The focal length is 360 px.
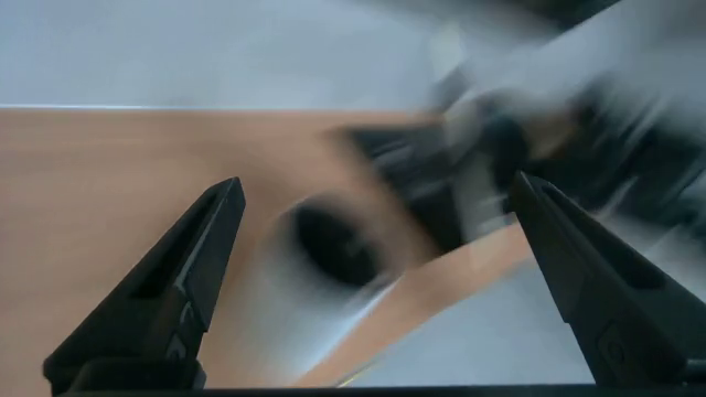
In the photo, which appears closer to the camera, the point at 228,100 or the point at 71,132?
the point at 71,132

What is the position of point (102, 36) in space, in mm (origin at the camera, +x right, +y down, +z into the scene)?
(-396, -263, 550)

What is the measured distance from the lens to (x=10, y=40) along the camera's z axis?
494 millimetres

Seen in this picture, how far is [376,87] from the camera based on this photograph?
858 millimetres

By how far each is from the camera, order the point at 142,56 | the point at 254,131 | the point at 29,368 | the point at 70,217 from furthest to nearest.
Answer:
1. the point at 254,131
2. the point at 142,56
3. the point at 70,217
4. the point at 29,368

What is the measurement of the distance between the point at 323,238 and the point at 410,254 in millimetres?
398

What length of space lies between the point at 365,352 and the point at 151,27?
63.0 cm

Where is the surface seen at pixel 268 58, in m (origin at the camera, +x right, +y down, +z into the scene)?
(-0.184, -0.312, 0.765)

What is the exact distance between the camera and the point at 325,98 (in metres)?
0.936

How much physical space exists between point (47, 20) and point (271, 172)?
1.314 feet

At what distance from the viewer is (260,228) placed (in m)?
0.611

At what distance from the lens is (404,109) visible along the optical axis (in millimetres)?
937

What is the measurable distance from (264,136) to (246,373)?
491 millimetres

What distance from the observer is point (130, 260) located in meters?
0.474

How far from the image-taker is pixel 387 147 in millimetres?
888

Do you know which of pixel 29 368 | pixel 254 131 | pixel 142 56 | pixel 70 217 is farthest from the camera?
pixel 254 131

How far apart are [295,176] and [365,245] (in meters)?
0.374

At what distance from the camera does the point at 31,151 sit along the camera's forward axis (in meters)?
0.506

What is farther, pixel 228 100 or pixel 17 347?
pixel 228 100

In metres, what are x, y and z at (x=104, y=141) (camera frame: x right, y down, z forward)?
(-0.410, -0.103, 0.578)

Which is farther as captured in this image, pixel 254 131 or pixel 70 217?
pixel 254 131

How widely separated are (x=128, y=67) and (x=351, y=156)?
19.33 inches

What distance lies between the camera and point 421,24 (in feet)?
2.817
